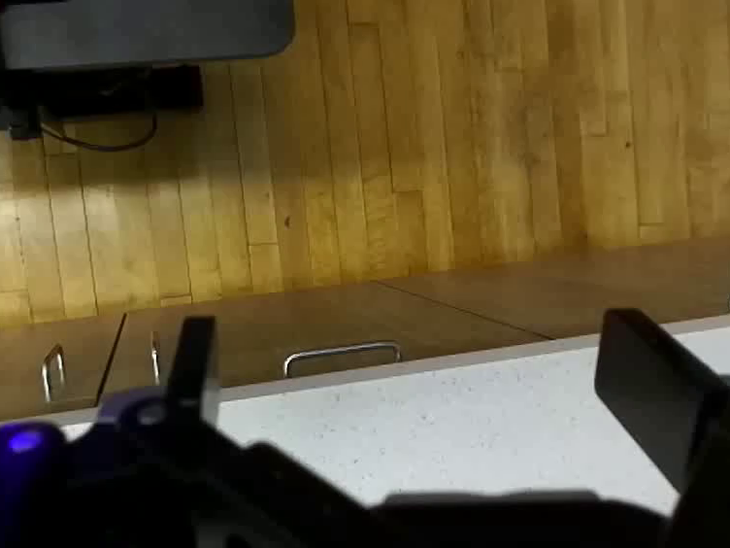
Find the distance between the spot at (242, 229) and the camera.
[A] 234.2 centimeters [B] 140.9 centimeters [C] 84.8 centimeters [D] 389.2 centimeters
[B] 140.9 centimeters
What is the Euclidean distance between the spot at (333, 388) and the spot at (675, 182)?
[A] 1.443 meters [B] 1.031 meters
[A] 1.443 meters
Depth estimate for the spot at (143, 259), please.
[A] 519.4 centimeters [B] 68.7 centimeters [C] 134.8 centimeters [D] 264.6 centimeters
[C] 134.8 centimeters
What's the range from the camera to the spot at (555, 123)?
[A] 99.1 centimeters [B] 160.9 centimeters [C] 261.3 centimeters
[B] 160.9 centimeters
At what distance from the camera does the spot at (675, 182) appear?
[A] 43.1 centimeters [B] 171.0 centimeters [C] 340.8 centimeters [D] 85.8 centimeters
[B] 171.0 centimeters
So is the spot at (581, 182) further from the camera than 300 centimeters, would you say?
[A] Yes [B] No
[B] No
